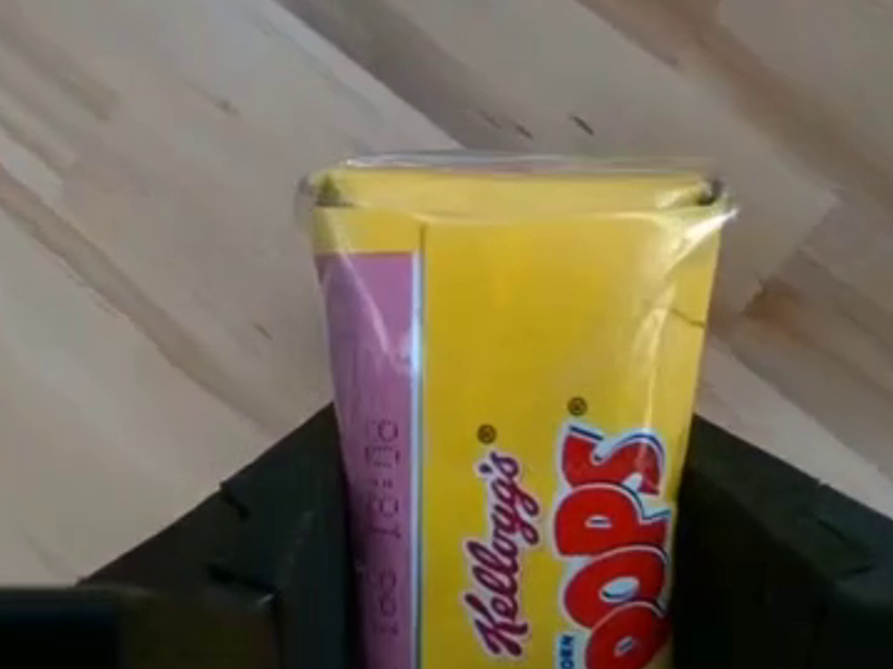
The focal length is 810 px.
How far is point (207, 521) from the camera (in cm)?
6.9
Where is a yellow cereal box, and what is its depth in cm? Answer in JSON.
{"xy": [521, 267], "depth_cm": 7.2}
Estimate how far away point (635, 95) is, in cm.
19.4
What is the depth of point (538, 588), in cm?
7.4
